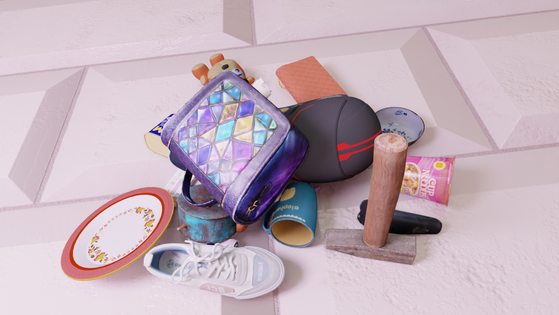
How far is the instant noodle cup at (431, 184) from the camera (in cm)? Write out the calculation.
Opposite edges: (454, 157), (446, 206)
Real span parallel to the image plane ≈ 9.6 cm
Apparent span = √((454 − 446)² + (206 − 157)²) = 50 px
Focal length ≈ 400 px
Depth = focal length × real span ÷ apparent span = 400 × 9.6 ÷ 50 = 76.8 cm
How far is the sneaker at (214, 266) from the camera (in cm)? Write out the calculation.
Opposite edges: (150, 250), (282, 282)
Real span parallel to the image plane ≈ 22.8 cm
Apparent span = √((282 − 150)² + (282 − 250)²) = 136 px
Depth = focal length × real span ÷ apparent span = 400 × 22.8 ÷ 136 = 67.1 cm
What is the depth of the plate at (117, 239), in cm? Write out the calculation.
Opposite edges: (63, 271), (172, 197)
Real span parallel to the image plane ≈ 25.2 cm
Apparent span = √((172 − 63)² + (271 − 197)²) = 132 px
Depth = focal length × real span ÷ apparent span = 400 × 25.2 ÷ 132 = 76.4 cm
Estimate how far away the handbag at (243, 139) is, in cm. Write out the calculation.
Opposite edges: (180, 109), (280, 193)
Real span parallel to the image plane ≈ 22.5 cm
Apparent span = √((280 − 180)² + (193 − 109)²) = 131 px
Depth = focal length × real span ÷ apparent span = 400 × 22.5 ÷ 131 = 68.7 cm
